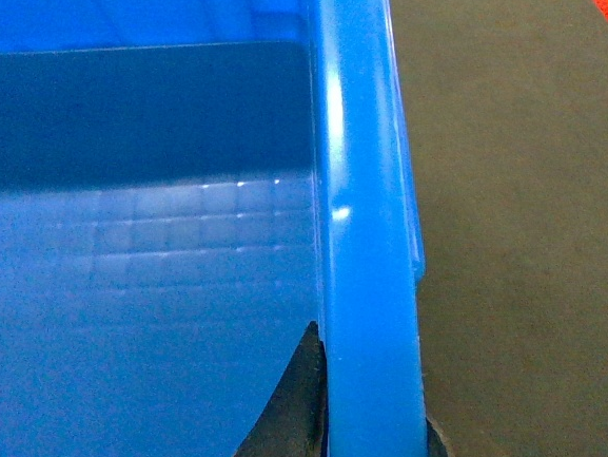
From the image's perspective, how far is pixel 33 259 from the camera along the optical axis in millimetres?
245

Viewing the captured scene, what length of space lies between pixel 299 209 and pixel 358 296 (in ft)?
0.58

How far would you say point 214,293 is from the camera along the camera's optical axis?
0.23 m

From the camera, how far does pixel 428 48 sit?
526 millimetres

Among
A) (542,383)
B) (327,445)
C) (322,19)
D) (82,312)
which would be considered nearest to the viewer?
(327,445)

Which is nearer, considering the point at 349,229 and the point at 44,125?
the point at 349,229

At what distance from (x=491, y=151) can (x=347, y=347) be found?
424mm

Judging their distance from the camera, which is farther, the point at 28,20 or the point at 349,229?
the point at 28,20

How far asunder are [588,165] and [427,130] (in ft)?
0.55

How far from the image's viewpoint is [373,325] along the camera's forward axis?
7.1 centimetres

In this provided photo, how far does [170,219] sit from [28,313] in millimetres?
91

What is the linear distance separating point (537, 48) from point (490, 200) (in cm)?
25.4

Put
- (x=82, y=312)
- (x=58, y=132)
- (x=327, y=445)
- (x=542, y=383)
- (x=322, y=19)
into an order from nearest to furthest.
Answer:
(x=327, y=445) < (x=322, y=19) < (x=82, y=312) < (x=58, y=132) < (x=542, y=383)

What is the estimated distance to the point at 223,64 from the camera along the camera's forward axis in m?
0.25

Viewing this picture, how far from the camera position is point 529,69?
50.0 cm

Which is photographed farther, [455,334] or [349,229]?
[455,334]

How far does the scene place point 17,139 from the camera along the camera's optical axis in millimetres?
262

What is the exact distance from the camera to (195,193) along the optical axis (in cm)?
25.3

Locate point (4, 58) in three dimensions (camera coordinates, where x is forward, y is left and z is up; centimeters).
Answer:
(25.9, 18.0, 10.2)

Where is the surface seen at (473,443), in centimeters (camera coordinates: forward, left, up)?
(6.4, -2.7, -3.4)

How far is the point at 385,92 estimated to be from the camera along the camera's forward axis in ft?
0.28

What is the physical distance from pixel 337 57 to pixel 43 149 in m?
0.24

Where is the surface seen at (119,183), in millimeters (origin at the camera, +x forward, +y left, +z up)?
(258, 111, 27)
